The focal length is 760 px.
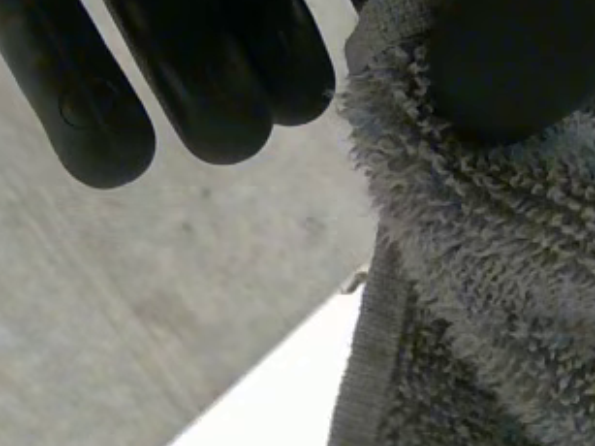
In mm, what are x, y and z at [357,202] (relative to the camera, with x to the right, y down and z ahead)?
(66, -23, 834)

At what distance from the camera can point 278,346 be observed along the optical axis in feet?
2.566

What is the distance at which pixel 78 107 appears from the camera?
12.2cm

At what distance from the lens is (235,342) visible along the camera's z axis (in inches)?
30.28

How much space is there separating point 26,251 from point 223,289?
0.628 feet

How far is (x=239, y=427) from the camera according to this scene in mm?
660

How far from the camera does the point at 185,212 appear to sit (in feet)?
2.467

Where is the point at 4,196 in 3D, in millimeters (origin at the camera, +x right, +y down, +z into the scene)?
(-261, -24, 681)

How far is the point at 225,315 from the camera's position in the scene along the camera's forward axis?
76.6cm

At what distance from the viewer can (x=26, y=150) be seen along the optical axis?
690 millimetres

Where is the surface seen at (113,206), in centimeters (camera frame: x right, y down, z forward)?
(-17.3, -1.7, 72.2)

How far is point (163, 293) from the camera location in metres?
0.740

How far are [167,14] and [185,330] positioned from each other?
640 mm

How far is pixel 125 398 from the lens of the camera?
72.2 cm
